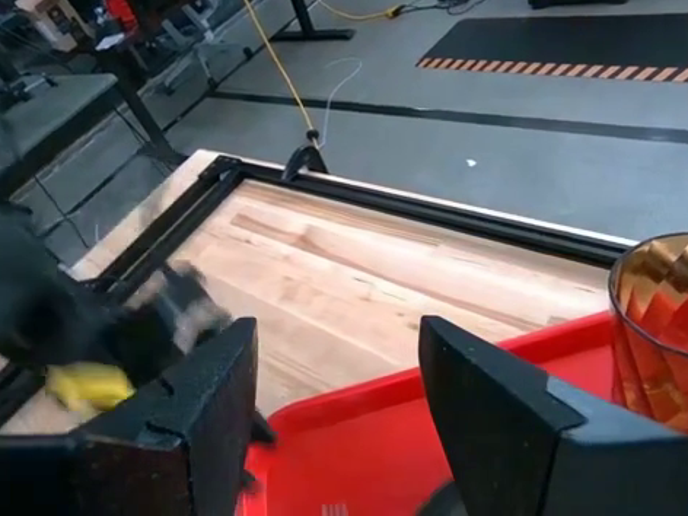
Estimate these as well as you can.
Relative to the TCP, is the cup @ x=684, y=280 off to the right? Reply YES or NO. YES
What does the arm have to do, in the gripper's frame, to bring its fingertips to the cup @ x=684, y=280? right: 22.6 cm, down: 6.1 cm, forward: 16.9 cm
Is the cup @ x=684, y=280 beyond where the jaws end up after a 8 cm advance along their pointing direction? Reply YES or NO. YES
